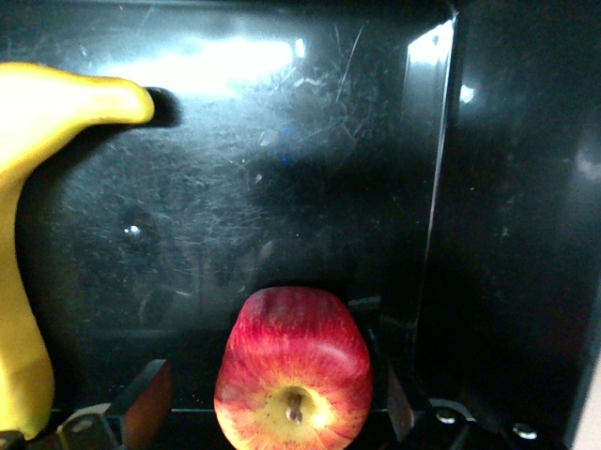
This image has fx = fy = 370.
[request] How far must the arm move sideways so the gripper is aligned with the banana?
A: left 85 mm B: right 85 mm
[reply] A: left 85 mm
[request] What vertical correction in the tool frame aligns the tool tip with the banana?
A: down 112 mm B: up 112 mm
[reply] B: up 112 mm
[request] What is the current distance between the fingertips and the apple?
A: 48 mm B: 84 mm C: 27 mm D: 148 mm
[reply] C: 27 mm
